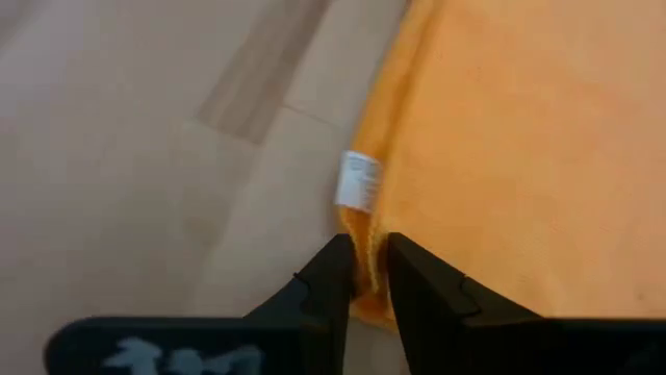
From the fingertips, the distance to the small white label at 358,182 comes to 24 millimeters.
